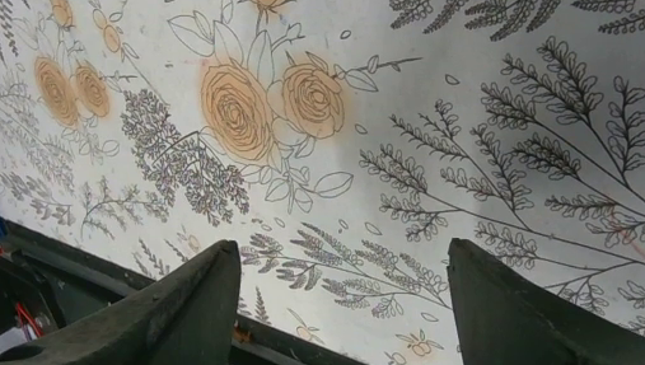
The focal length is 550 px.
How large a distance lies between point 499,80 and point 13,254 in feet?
1.611

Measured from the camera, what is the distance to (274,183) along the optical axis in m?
0.215

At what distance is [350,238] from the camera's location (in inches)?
7.87

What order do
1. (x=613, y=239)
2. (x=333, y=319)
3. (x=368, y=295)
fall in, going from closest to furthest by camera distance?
1. (x=613, y=239)
2. (x=368, y=295)
3. (x=333, y=319)

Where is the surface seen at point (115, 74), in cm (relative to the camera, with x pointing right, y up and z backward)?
(-9.5, 5.0, -25.7)

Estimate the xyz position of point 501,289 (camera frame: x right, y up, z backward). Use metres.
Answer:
(0.033, -0.020, -0.100)

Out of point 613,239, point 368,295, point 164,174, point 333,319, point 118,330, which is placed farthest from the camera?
point 164,174

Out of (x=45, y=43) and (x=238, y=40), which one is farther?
(x=45, y=43)

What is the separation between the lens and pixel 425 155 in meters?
0.163

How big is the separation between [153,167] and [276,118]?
3.89 inches

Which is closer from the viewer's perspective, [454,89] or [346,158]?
[454,89]

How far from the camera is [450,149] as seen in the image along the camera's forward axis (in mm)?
156

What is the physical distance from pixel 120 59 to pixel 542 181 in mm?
190

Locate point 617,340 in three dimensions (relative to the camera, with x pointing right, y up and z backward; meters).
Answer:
(0.043, -0.023, -0.077)

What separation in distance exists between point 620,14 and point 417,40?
0.051 m

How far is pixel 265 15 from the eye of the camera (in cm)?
18.0

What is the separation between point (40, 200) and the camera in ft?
1.294

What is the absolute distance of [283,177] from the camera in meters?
0.210

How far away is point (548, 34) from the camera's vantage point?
0.410ft

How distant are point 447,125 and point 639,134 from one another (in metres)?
0.049

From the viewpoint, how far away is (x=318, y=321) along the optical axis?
0.777ft

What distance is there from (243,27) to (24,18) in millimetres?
167

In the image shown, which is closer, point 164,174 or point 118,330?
point 118,330
